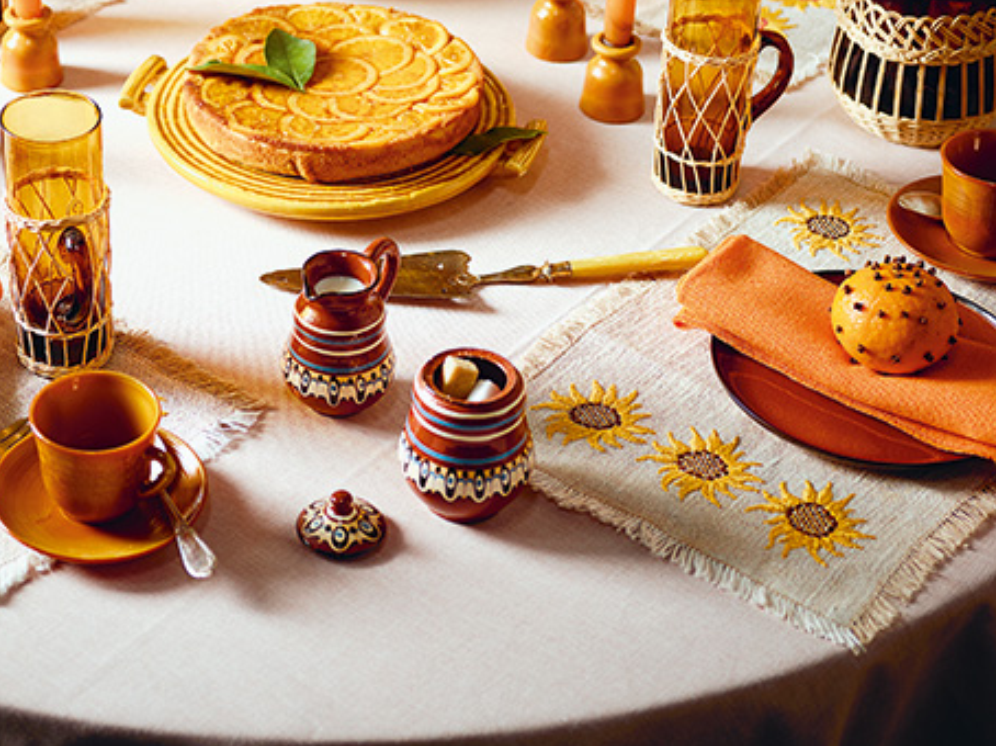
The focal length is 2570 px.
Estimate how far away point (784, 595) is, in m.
1.530
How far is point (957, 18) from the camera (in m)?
1.899
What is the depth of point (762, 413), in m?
1.663
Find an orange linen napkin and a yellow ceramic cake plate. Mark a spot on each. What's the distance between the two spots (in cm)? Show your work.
Orange linen napkin: at (918, 402), depth: about 163.1 cm
Yellow ceramic cake plate: at (310, 196), depth: about 185.1 cm
Difference in the image plane: about 40.8 cm
Depth difference = 185.1 - 163.1 = 22.0 cm
Distance = sqrt(difference in the image plane^2 + depth difference^2) = sqrt(40.8^2 + 22.0^2) = 46.4 cm
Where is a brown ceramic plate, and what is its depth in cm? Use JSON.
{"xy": [830, 413], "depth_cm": 166.6}
